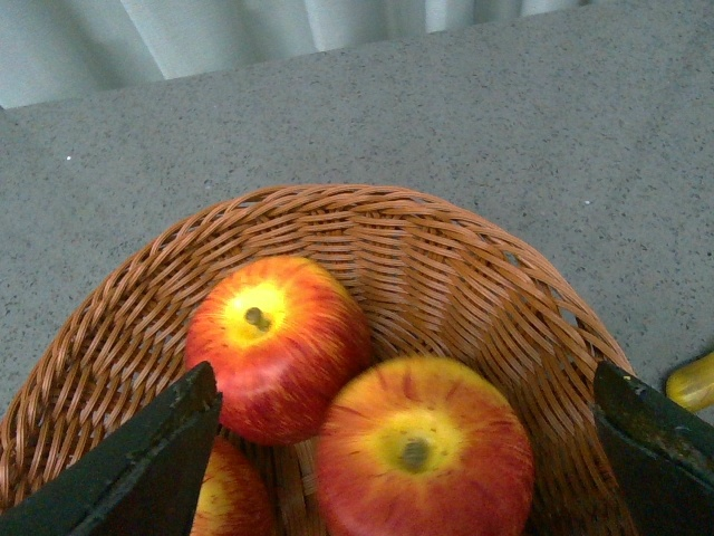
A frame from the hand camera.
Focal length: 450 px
Input: Figure out the distance from the fingertips to the apple basket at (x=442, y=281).
[A] 157 millimetres
[B] 107 millimetres
Output: B
